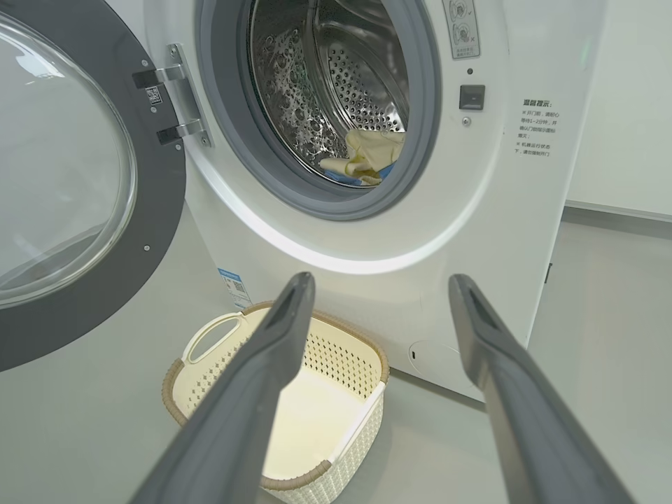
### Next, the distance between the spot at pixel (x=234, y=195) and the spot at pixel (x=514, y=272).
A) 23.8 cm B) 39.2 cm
B) 39.2 cm

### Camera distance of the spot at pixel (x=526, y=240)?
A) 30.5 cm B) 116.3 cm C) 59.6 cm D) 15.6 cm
A) 30.5 cm

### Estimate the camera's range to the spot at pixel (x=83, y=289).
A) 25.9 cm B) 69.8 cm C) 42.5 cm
C) 42.5 cm

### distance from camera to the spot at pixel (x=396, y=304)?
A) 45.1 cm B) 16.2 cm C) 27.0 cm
A) 45.1 cm

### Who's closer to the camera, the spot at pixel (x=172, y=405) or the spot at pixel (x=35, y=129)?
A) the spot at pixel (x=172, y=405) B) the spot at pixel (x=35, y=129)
B) the spot at pixel (x=35, y=129)

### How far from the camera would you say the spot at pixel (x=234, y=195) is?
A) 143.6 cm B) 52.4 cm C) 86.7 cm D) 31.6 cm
B) 52.4 cm

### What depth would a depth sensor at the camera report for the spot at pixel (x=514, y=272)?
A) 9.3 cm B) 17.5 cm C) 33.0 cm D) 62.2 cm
C) 33.0 cm

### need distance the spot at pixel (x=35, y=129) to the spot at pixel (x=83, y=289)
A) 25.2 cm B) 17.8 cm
B) 17.8 cm

